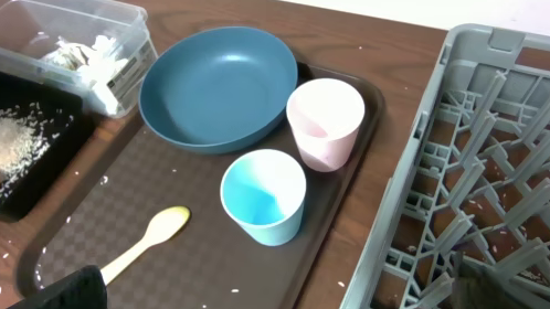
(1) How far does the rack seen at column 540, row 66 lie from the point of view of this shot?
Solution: Around 14.6 inches.
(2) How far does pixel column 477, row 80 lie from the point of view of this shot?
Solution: Around 16.2 inches.
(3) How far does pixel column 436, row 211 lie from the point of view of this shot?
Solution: Around 14.1 inches.
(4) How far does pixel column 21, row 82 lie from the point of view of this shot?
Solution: Around 20.5 inches.
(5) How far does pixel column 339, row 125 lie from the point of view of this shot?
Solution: Around 15.3 inches.
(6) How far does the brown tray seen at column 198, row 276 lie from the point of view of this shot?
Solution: Around 14.3 inches.
